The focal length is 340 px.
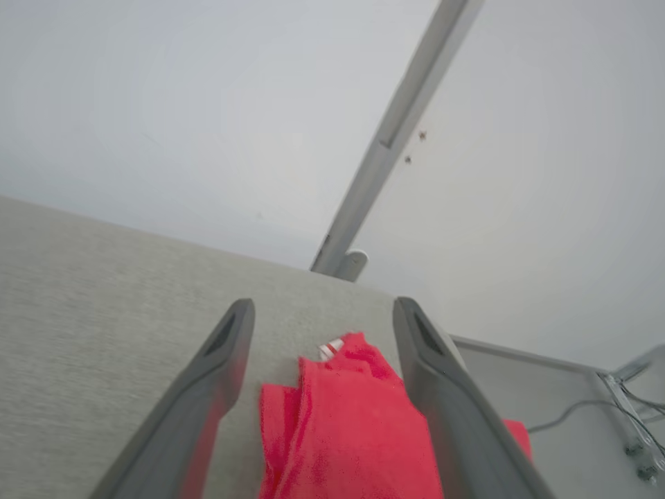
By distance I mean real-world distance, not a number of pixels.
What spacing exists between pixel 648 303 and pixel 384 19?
3.424 feet

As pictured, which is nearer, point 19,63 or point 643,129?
point 19,63

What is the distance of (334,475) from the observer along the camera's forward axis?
201mm

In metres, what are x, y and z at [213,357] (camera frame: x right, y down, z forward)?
(-0.028, 0.026, 0.079)

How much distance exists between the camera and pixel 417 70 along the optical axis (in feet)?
1.537

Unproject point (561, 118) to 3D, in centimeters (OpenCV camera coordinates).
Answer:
(36.7, -20.9, 55.7)

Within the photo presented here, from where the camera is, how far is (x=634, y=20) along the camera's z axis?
1.535 ft

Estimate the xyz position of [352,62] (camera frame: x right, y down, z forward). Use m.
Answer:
(0.024, -0.219, 0.398)

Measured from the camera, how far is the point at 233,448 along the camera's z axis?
0.217 m

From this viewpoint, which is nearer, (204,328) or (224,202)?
(204,328)

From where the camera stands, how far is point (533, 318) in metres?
0.916

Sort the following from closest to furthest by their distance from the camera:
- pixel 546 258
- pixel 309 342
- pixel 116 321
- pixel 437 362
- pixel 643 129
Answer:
pixel 437 362
pixel 116 321
pixel 309 342
pixel 643 129
pixel 546 258

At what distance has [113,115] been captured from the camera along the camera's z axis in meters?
0.393

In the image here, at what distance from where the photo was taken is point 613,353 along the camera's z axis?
1090 mm

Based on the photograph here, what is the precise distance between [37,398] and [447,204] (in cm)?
62.2

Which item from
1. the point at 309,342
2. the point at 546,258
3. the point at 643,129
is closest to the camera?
the point at 309,342

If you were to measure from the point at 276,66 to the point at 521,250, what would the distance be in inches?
24.61

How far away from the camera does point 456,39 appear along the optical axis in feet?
1.495

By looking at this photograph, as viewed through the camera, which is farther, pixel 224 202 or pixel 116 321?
pixel 224 202

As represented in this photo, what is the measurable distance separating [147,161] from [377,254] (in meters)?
0.448

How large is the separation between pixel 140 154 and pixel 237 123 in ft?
0.444

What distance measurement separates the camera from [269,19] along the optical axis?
0.353 metres

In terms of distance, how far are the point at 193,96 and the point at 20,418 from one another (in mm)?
351
